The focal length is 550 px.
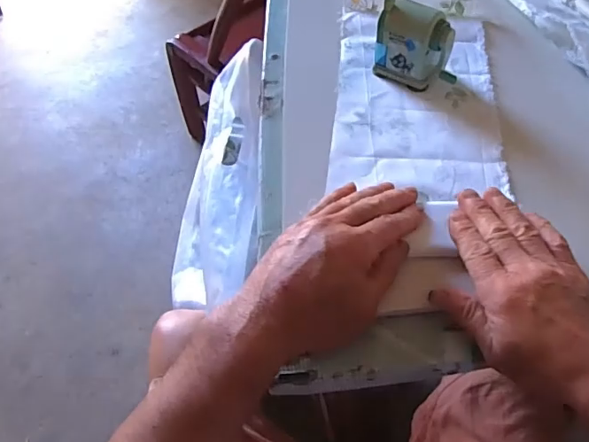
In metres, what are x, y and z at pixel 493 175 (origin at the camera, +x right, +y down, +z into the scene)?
(0.167, -0.039, 0.438)

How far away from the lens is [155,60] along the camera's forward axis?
1.630 m

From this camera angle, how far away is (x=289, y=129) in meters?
0.496

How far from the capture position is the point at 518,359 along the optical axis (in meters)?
0.314

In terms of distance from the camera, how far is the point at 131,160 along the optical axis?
4.507ft

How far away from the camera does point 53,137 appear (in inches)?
56.57

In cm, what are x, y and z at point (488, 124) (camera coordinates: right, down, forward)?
(17.7, -9.0, 47.4)

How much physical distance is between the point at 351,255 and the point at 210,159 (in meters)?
0.328

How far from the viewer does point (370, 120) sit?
1.609ft

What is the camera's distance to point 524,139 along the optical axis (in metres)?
0.463

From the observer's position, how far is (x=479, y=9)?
58.8 cm

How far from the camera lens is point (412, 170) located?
17.67 inches

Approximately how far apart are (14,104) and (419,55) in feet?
4.788

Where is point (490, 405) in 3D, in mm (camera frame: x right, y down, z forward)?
(197, 197, 522)

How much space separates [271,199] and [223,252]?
0.113 metres
